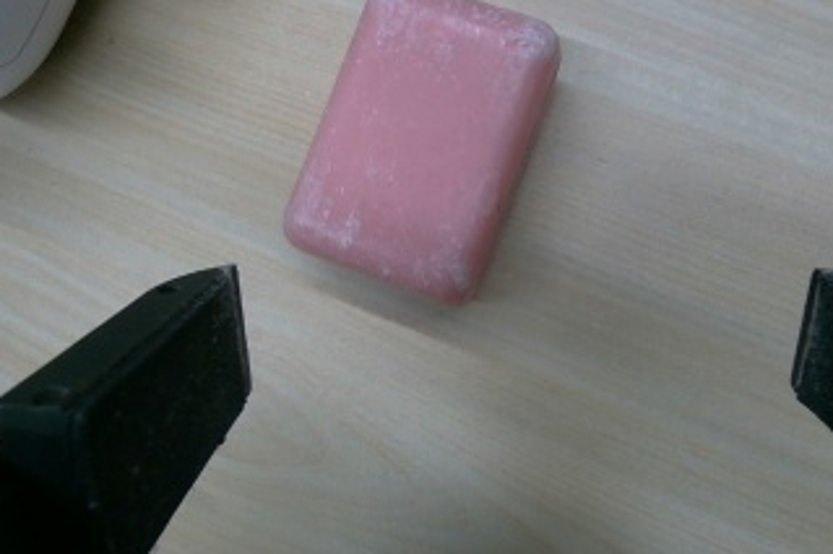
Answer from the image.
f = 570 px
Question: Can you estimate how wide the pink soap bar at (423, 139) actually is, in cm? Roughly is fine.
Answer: 5 cm or so.

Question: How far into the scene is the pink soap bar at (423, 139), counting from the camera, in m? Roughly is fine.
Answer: 0.14 m, roughly.

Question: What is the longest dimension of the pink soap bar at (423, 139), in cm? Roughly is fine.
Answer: It's 7 cm long.

